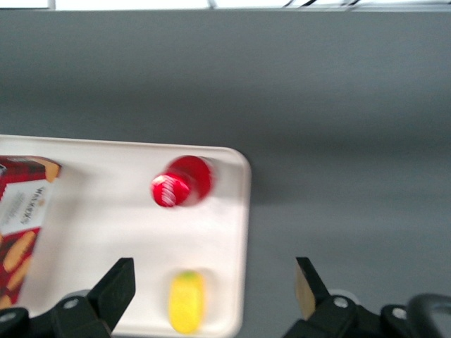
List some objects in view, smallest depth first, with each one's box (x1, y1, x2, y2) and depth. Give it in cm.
- red bottle: [151, 156, 214, 207], 23.9 cm
- red cookie box: [0, 156, 61, 309], 32.3 cm
- yellow plastic fruit: [168, 271, 205, 334], 33.6 cm
- white tray: [0, 135, 250, 338], 38.2 cm

